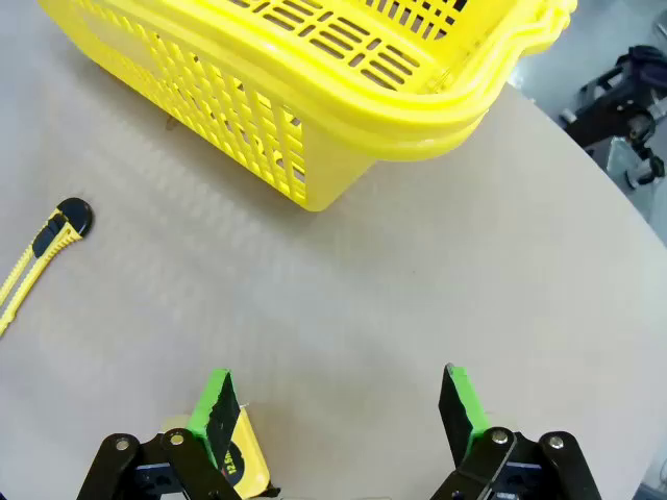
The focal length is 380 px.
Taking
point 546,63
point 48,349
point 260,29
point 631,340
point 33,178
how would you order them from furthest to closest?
point 546,63, point 631,340, point 33,178, point 48,349, point 260,29

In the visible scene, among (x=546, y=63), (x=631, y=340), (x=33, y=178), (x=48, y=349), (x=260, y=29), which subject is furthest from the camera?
(x=546, y=63)

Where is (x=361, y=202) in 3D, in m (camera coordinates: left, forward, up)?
(-0.020, 0.273, 0.041)

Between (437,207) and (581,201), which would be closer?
(437,207)

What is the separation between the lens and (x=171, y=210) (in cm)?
25.3

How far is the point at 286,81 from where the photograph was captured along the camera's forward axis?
0.084m

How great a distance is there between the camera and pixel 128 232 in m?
0.246

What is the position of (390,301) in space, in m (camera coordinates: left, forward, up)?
(-0.039, 0.261, -0.029)

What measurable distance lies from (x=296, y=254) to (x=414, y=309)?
91 mm

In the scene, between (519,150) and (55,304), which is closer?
(55,304)

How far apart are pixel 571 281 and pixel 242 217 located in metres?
0.279

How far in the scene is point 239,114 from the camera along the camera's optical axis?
160 mm

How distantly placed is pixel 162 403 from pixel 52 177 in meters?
0.201

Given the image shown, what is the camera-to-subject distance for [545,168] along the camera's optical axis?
12.01 inches

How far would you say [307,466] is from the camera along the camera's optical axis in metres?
0.231

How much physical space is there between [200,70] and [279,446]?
225 millimetres

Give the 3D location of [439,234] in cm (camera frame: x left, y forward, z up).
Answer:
(-7.9, 27.6, 1.8)

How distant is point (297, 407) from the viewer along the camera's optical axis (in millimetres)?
238

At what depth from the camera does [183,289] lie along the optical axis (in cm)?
24.4

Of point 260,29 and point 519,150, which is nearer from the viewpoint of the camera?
point 260,29

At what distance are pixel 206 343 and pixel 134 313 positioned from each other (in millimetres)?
56

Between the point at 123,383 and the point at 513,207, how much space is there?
0.330 m

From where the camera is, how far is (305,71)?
0.255 ft
